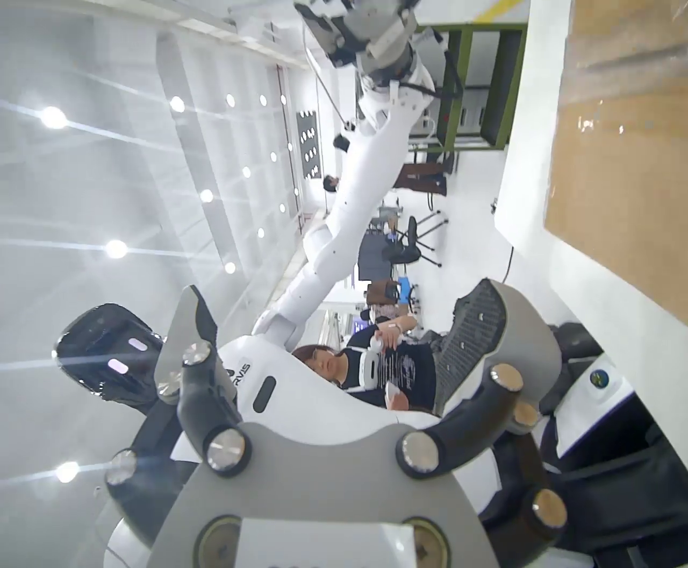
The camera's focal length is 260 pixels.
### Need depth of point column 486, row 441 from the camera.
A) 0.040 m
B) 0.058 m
B

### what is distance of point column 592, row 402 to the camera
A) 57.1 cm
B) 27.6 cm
A

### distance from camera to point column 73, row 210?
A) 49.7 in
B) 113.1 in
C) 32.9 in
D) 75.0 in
B

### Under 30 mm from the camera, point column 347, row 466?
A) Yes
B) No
B

